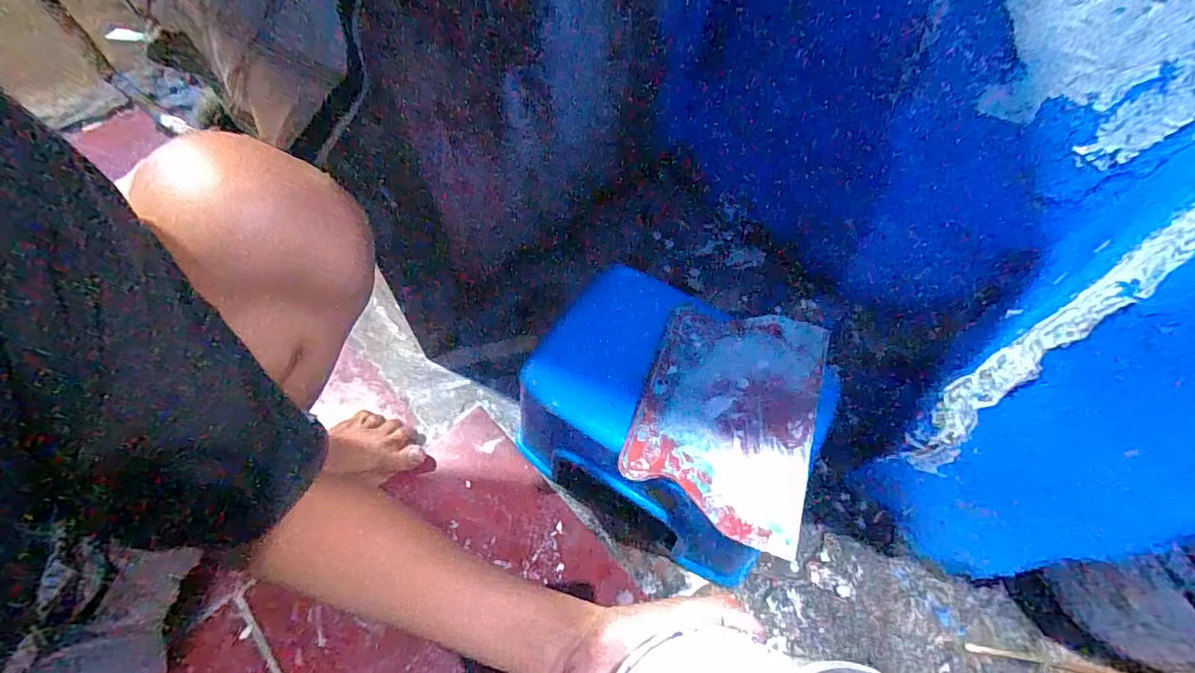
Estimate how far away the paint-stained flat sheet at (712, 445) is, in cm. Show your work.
Opposite edges: (779, 316), (742, 545)
True size ≈ 20.5 cm
Size in the image = √((779 - 742)² + (545 - 316)²) = 232 px
Focal length ≈ 510 px
Depth = focal length × true size / size in the image = 510 × 20.5 / 232 = 45.1 cm
